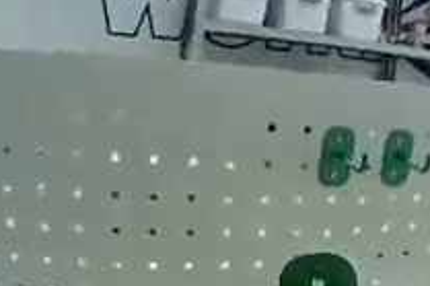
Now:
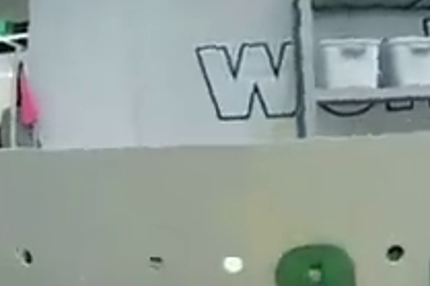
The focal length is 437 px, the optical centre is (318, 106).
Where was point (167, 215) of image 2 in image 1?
[207, 97]
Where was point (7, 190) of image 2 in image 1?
[112, 78]
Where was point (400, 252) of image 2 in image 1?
[310, 129]
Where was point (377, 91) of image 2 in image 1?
[261, 29]
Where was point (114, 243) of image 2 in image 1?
[175, 110]
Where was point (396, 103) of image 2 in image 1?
[275, 43]
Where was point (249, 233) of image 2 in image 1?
[245, 110]
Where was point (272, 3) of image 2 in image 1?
out of view
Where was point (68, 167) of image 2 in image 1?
[157, 68]
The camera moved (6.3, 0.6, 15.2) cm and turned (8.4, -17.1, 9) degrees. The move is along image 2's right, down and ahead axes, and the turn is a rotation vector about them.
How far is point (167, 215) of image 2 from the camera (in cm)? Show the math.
In image 1: (207, 97)
Lens distortion: too large to triangulate
Depth by eye ≈ 12.8 cm
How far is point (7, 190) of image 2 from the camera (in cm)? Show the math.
In image 1: (112, 78)
Lens distortion: too large to triangulate
Depth by eye ≈ 12.3 cm
